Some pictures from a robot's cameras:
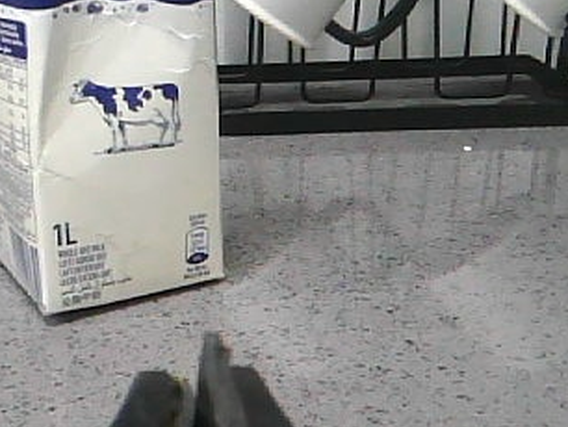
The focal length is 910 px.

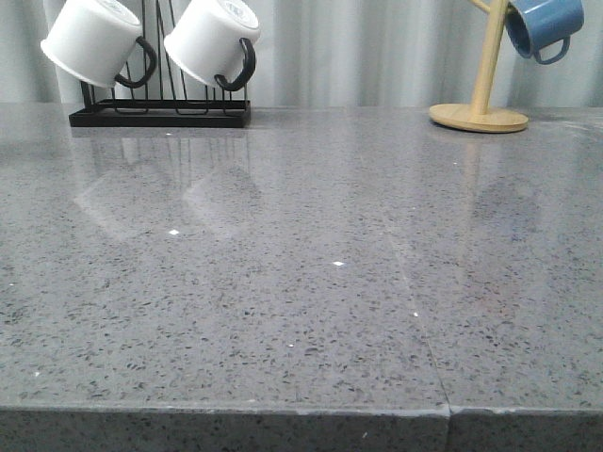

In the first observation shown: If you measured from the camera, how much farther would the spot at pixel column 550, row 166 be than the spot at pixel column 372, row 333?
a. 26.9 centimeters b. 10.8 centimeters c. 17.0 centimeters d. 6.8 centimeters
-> c.
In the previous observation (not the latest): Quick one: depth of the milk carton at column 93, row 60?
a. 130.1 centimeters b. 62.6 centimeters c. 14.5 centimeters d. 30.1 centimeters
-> d.
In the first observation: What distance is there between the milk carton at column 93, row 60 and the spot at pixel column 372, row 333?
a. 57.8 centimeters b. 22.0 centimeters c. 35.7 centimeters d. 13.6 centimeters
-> d.
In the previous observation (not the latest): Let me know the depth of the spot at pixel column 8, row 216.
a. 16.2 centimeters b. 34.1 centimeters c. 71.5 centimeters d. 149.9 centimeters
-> b.
